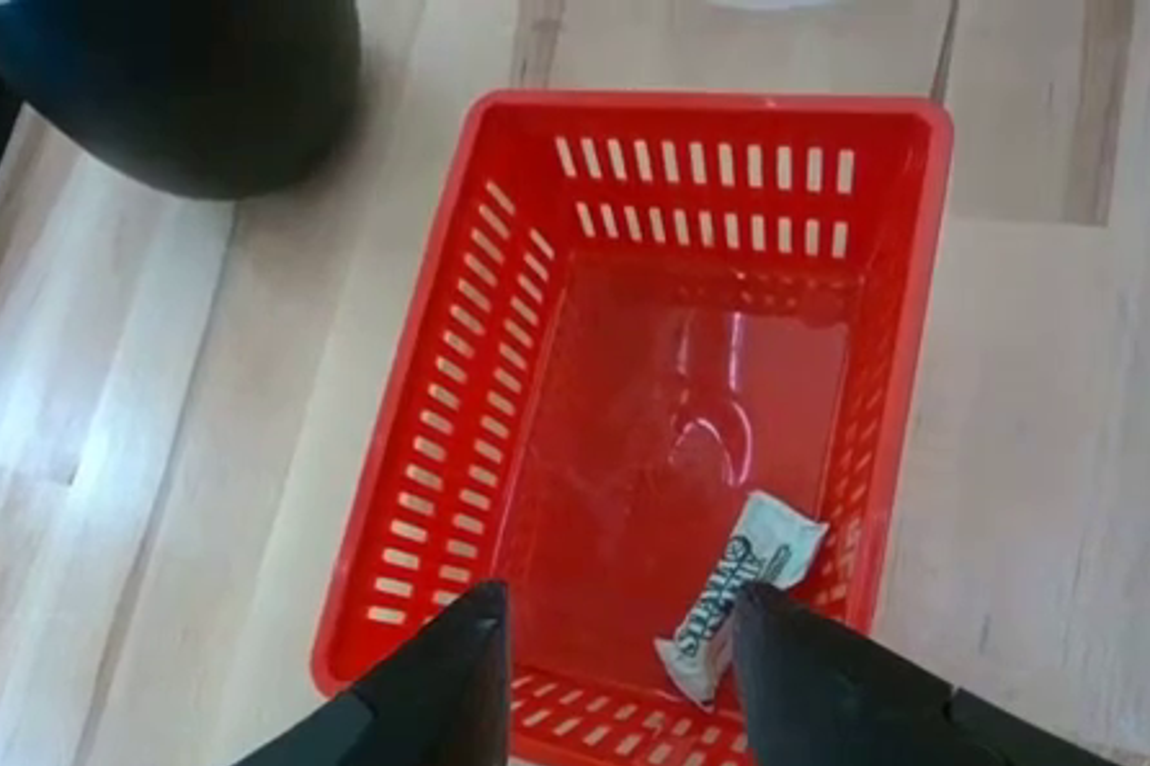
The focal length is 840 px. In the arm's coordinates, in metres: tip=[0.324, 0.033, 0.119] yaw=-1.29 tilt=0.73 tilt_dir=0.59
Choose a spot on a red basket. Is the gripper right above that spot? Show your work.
Red basket: at (491, 284)
Going straight down, the gripper lands at: (703, 686)
Error right in the image: about -0.047 m
Error up in the image: about 0.102 m
Image right, in the arm's axes = (cos(yaw), sin(yaw)) = (cos(-1.29), sin(-1.29)) = (0.277, -0.961)
Image up, in the arm's axes = (-sin(yaw), cos(yaw)) = (0.961, 0.277)
Move = error right * image right + error up * image up = -0.047 * (0.277, -0.961) + 0.102 * (0.961, 0.277) = (0.085, 0.073) m
Goal = tip + move = (0.324, 0.033) + (0.085, 0.073) = (0.409, 0.106) m
Length of the move = sqrt(0.085^2 + 0.073^2) = 0.112 m
Lined up (within 0.02 m)? 0.112 >= 0.02, so no
